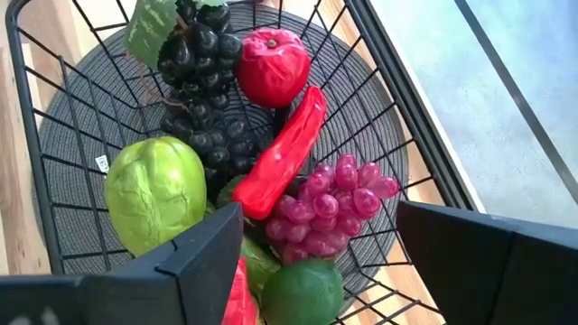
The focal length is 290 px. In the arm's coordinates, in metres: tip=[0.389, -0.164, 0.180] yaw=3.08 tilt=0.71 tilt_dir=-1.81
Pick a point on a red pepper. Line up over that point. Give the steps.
Red pepper: at (257, 192)
Where the gripper would land: (283, 241)
Error right in the image ~ -0.022 m
Error up in the image ~ 0.033 m
Image right, in the arm's axes = (cos(yaw), sin(yaw)) = (cos(3.08), sin(3.08)) = (-0.998, 0.062)
Image up, in the arm's axes = (-sin(yaw), cos(yaw)) = (-0.062, -0.998)
Move = error right * image right + error up * image up = -0.022 * (-0.998, 0.062) + 0.033 * (-0.062, -0.998) = (0.020, -0.034) m
New position = tip + move = (0.389, -0.164) + (0.020, -0.034) = (0.409, -0.198) m
Length of the move = sqrt(0.020**2 + (-0.034)**2) = 0.039 m
Lined up before the move (within 0.02 m)? 0.039 >= 0.02, so no
